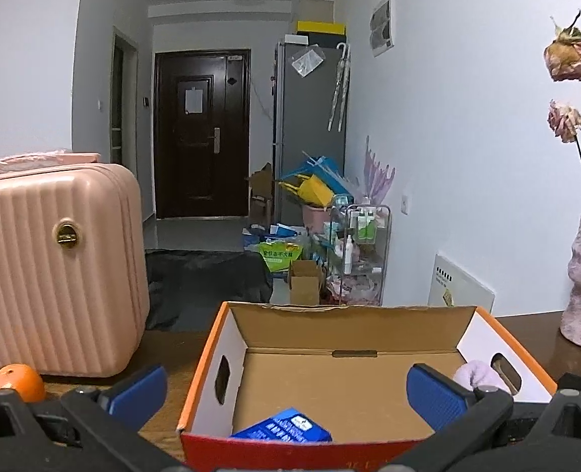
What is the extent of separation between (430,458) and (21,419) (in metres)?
0.093

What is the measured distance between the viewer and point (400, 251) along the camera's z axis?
188.8 cm

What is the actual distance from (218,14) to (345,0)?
1.882 meters

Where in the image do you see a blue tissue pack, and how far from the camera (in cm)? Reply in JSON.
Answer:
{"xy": [282, 427], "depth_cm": 29.5}

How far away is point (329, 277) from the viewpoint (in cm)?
225.6

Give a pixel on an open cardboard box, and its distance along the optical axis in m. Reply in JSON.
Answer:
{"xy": [358, 326], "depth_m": 0.453}

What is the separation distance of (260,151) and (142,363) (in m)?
4.416

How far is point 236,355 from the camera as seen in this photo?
41.1 centimetres

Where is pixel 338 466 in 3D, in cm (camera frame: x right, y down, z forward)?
(3.5, 16.4, 23.2)

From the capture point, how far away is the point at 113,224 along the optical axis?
0.343 metres

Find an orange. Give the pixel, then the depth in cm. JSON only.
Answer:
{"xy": [19, 383], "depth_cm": 28.4}

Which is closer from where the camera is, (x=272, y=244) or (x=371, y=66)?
(x=371, y=66)

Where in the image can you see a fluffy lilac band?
[479, 374]

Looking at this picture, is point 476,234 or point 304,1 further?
point 304,1

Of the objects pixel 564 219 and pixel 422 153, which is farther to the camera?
pixel 422 153

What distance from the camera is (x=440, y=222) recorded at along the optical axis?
147.4 cm

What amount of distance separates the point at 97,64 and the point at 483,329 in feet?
10.356

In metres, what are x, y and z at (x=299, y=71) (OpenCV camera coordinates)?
(0.072, -1.295, 2.758)

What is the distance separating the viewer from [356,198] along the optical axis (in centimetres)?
235.5

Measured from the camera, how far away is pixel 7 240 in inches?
12.08

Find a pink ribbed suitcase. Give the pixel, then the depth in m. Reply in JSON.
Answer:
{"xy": [28, 266], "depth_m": 0.318}

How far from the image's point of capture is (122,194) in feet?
1.216
